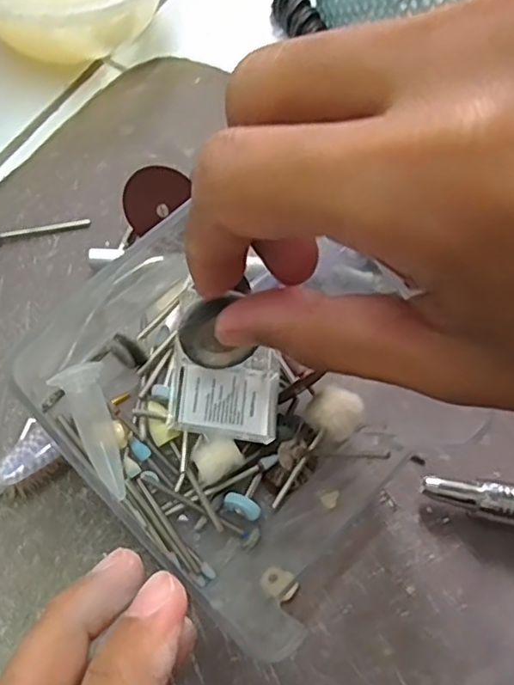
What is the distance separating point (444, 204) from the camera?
102 millimetres

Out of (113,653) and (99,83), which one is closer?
(113,653)

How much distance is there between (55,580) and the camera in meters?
0.186

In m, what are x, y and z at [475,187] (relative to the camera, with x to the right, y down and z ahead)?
(0.031, -0.022, 0.100)

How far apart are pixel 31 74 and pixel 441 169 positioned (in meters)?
0.249

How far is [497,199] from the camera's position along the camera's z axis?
10.0 cm

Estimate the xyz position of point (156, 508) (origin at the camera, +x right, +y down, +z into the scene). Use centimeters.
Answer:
(-3.2, 5.3, 18.6)

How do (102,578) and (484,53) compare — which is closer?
(484,53)

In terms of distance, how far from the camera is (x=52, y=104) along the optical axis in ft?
0.954

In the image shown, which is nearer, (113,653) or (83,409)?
(113,653)

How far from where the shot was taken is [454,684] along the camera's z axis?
191 mm

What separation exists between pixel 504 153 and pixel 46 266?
0.610 feet

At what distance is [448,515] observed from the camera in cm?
21.8

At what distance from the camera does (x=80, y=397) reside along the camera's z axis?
179 millimetres

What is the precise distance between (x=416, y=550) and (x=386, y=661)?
38 mm

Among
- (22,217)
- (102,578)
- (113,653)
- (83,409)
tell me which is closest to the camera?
(113,653)

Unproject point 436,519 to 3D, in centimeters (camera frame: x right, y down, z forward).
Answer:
(6.1, 6.3, 21.7)

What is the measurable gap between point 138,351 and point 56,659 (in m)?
0.095

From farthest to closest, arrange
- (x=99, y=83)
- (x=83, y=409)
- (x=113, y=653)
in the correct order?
(x=99, y=83) > (x=83, y=409) > (x=113, y=653)

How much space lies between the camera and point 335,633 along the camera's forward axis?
193 mm

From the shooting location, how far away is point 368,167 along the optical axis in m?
0.106

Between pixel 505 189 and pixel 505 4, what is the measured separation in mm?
30

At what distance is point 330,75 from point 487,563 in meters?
0.166
